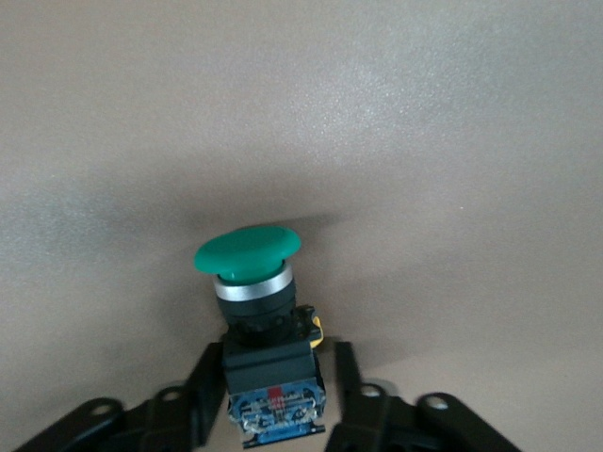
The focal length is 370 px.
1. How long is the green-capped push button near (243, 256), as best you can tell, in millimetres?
about 37 mm
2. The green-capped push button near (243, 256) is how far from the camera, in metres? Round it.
about 0.13 m
